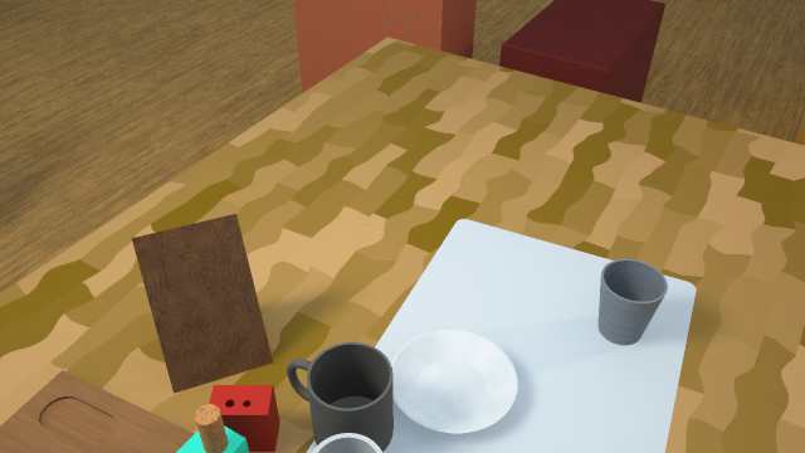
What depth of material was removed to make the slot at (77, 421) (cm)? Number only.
0.4

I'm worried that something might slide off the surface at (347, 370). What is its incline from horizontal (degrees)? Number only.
90

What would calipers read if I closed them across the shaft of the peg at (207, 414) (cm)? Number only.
2.2

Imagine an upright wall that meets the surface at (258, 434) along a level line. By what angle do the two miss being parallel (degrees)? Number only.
0

